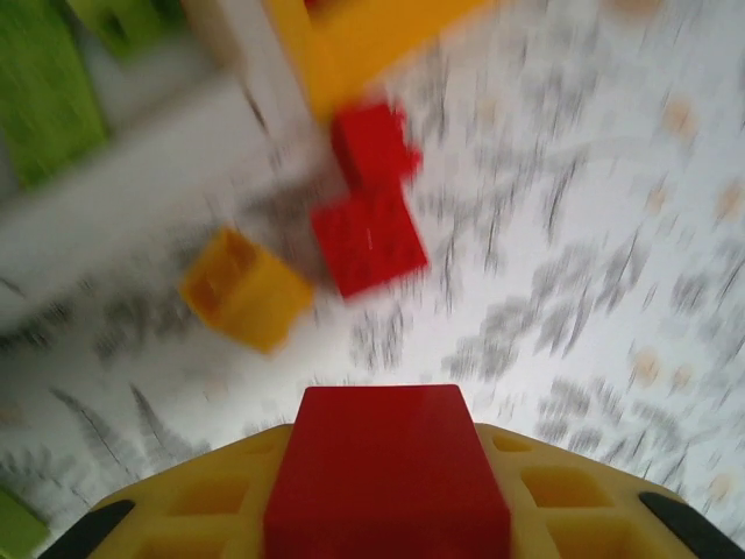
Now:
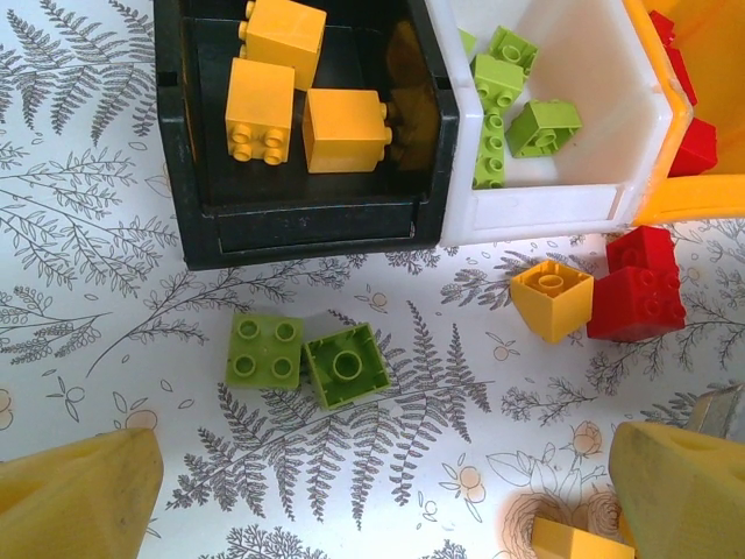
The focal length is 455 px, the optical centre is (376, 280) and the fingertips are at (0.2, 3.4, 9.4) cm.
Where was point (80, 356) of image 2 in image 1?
out of view
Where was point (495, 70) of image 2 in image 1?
out of view
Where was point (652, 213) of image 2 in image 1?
[335, 80]
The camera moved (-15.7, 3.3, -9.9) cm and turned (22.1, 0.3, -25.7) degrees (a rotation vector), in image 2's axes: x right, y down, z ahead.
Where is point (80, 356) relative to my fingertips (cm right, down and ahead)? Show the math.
In image 1: out of view, so can't triangulate
Estimated depth ≈ 20.0 cm
Right of the camera ≈ -13.2 cm
Down from the camera ≈ 3.4 cm
Offset = (right, down, depth) - fingertips = (-13.2, 3.4, 20.0) - (0.2, 3.4, 9.4) = (-13.4, 0.0, 10.6) cm
Would closing now pinch that exact spot? no
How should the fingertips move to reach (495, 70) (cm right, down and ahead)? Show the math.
In image 1: out of view, so can't triangulate
Estimated depth ≈ 27.2 cm
Right of the camera ≈ 7.2 cm
Down from the camera ≈ -12.7 cm
Offset = (right, down, depth) - fingertips = (7.2, -12.7, 27.2) - (0.2, 3.4, 9.4) = (7.0, -16.1, 17.8) cm
Would closing now pinch that exact spot? no
